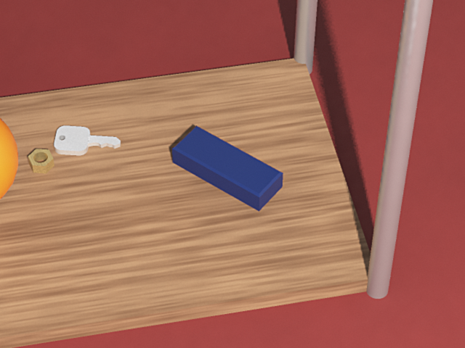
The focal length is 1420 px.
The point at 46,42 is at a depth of 90.2 centimeters.
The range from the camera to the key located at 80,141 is 82.5 centimeters.
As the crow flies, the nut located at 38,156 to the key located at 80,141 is 2.6 centimeters.
